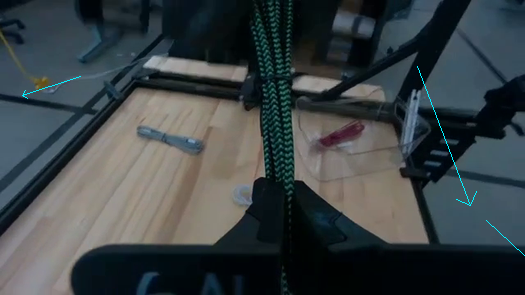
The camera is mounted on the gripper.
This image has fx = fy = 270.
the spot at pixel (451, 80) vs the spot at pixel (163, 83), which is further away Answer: Farther: the spot at pixel (451, 80)
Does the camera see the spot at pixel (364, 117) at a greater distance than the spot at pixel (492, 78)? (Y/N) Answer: N
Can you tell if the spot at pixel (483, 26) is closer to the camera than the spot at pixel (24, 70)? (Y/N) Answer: N
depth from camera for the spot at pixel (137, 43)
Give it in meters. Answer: Roughly 2.87 m.
